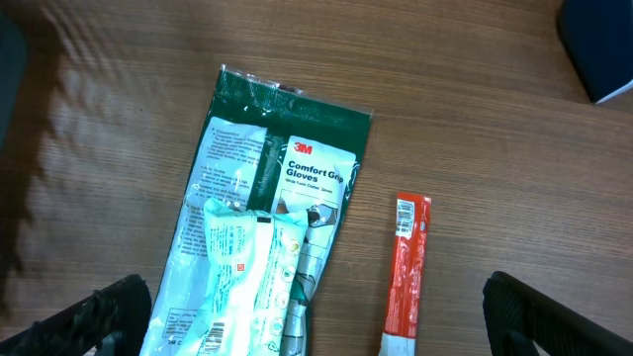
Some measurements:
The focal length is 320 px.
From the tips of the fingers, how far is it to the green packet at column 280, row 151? 0.187 m.
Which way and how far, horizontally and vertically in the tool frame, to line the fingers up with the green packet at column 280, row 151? Left: 0.031 m; down: 0.027 m.
